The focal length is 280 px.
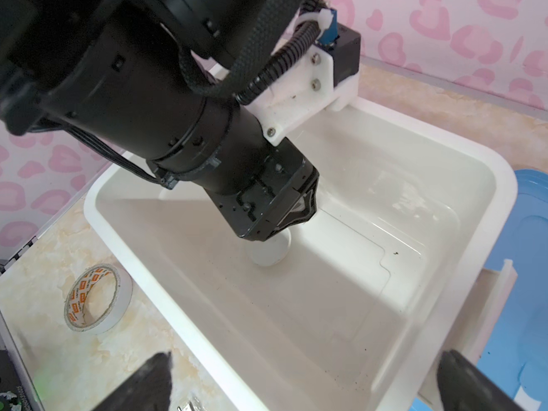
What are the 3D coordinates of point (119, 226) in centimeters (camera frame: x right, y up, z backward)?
(-14.7, -1.9, -28.8)

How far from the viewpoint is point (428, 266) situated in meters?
0.320

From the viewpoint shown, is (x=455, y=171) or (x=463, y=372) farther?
(x=455, y=171)

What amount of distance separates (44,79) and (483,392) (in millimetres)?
165

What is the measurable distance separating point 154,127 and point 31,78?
4.0 centimetres

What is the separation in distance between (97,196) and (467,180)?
34.2 cm

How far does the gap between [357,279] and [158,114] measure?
0.965 ft

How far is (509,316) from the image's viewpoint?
273 mm

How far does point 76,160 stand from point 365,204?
0.600 meters

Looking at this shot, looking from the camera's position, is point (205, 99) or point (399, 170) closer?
point (205, 99)

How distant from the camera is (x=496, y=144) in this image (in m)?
0.367

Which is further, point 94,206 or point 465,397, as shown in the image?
point 94,206

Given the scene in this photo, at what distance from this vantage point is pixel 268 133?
188mm

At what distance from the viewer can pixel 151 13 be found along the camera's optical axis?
0.115 metres

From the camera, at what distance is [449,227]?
0.262 meters

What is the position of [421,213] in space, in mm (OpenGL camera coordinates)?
(162, -9, -290)

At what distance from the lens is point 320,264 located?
368mm

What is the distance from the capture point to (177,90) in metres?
0.129

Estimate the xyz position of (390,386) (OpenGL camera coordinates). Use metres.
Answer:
(0.067, -0.096, -0.151)

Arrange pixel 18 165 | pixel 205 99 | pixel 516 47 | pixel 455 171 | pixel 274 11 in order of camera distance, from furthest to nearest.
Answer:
pixel 18 165
pixel 516 47
pixel 455 171
pixel 205 99
pixel 274 11

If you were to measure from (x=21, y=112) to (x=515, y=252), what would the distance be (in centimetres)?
42.6

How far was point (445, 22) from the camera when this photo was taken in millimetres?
404

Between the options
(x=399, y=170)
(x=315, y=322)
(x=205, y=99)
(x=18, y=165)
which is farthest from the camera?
(x=18, y=165)
